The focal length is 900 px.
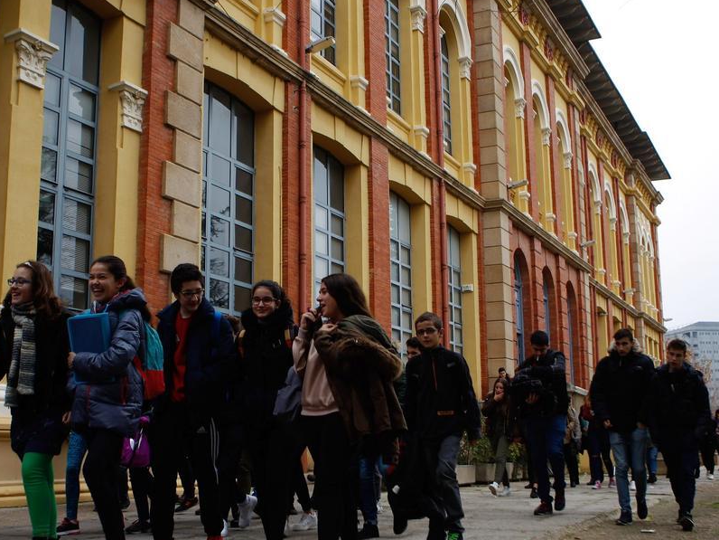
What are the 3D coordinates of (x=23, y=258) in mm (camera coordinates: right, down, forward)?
(-3554, -125, 9372)

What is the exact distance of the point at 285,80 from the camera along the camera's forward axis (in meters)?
14.9

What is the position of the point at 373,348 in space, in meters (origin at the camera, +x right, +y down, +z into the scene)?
(0.08, 0.44, 5.10)

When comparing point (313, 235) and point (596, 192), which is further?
point (596, 192)

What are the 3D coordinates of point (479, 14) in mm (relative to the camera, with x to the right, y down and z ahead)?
(3135, -6692, 23802)

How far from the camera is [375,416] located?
203 inches

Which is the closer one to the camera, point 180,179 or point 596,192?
point 180,179

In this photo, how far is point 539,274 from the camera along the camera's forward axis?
26.3 m

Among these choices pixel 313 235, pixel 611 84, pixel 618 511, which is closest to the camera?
pixel 618 511

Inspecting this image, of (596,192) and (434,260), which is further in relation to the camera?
(596,192)

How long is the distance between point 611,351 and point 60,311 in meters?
5.82

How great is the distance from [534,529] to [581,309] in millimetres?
23873

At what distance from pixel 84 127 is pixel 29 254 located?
2.15 metres

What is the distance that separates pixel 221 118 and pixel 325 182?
3.18 meters

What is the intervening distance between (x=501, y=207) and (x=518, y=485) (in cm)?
873

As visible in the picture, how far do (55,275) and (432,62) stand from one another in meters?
12.6

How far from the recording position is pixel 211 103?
44.6ft

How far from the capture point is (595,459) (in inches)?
600

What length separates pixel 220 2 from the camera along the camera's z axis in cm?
1361

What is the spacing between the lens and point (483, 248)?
23.0 metres

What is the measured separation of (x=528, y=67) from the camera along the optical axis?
27202 mm

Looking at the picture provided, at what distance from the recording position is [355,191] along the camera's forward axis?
17.1 metres

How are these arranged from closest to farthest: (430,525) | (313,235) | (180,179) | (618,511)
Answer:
(430,525) < (618,511) < (180,179) < (313,235)
